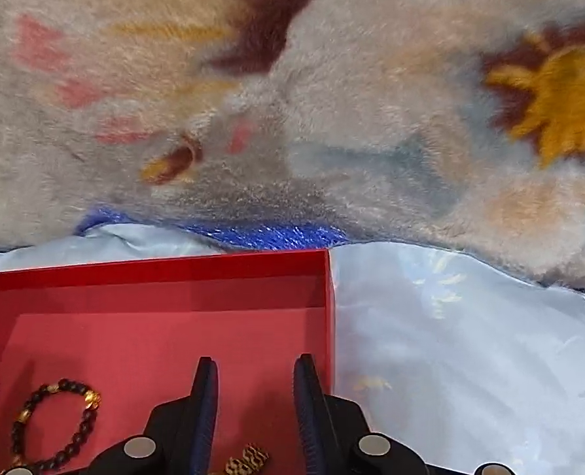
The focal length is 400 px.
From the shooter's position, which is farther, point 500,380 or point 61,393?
point 61,393

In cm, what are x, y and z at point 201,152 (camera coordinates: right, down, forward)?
(-4.7, -4.5, 20.3)

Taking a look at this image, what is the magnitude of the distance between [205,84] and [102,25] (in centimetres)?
5.5

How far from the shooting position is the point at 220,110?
0.18 meters

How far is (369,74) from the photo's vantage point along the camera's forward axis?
15.0 cm

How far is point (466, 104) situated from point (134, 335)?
0.22m

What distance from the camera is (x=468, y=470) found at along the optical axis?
15.0 cm

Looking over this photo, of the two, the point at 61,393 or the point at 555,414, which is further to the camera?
the point at 61,393

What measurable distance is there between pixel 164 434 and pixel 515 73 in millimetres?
159

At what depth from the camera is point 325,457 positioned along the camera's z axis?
7.2cm

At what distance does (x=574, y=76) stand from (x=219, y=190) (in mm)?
187

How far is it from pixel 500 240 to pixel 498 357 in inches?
2.39

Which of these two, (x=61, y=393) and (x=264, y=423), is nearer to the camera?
(x=264, y=423)

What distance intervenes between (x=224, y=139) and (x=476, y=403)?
0.579 feet

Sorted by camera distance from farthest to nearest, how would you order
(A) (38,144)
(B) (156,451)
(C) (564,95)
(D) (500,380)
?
1. (A) (38,144)
2. (D) (500,380)
3. (C) (564,95)
4. (B) (156,451)

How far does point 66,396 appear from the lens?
206 millimetres

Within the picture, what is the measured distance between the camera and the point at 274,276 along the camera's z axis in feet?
0.69

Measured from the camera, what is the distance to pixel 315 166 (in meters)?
0.20

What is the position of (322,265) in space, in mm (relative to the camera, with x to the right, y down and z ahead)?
(14, 13, 195)

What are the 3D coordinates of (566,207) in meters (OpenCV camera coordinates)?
(0.135, -0.018, 0.166)

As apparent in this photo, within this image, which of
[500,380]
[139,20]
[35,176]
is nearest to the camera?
[139,20]

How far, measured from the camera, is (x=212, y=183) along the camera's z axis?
221mm

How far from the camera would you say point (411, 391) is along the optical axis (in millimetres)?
177
